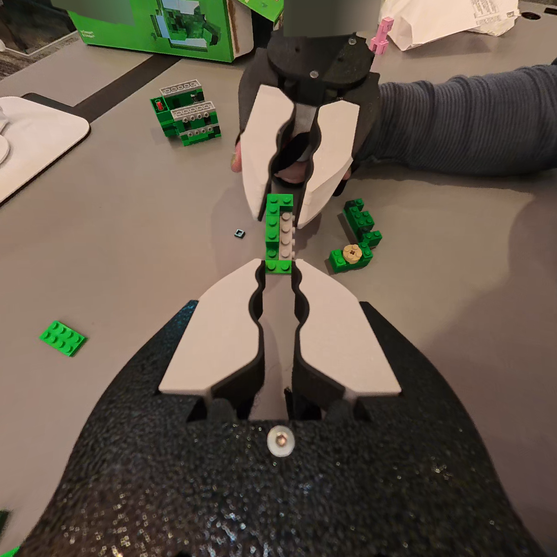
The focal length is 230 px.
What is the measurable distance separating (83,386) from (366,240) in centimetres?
25.3

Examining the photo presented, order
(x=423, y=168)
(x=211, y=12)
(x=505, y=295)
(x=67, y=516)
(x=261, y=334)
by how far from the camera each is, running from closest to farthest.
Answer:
(x=67, y=516) < (x=261, y=334) < (x=505, y=295) < (x=423, y=168) < (x=211, y=12)

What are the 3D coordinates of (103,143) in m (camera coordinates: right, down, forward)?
(-0.215, -0.166, 0.288)

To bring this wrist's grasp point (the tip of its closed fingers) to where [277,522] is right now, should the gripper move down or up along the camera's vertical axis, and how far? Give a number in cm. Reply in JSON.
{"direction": "down", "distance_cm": 5.0}

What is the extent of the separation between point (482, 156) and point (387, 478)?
31.1 centimetres

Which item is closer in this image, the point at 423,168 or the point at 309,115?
the point at 309,115

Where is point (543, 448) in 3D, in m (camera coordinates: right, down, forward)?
(0.178, 0.114, 0.157)

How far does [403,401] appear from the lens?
6.1 centimetres

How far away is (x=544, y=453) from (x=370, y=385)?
19.7cm

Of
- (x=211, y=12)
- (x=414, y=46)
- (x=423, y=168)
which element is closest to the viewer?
(x=423, y=168)

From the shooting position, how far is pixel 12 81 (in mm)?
346

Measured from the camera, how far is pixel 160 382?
0.07m

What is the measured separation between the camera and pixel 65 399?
0.17 metres

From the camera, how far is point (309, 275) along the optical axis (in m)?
0.11

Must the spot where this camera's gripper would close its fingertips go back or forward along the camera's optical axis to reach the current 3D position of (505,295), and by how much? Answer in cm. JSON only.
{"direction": "forward", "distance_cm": 6.1}

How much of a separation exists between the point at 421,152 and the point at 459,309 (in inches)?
6.30

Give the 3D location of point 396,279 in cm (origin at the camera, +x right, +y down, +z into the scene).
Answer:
(10.7, 0.1, 21.1)

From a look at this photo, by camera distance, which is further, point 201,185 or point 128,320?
point 201,185

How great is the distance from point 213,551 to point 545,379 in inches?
10.02

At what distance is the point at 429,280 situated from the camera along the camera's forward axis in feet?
0.69

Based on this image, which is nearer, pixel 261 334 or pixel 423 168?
pixel 261 334

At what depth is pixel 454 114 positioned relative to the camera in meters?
0.22

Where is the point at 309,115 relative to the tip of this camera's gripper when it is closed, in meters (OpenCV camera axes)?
(0.024, -0.115, 0.034)

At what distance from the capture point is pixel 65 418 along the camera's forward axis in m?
0.16

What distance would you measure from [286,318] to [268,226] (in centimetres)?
8.7

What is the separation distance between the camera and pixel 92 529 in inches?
1.52

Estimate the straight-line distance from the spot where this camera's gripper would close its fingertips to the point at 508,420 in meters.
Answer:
0.20
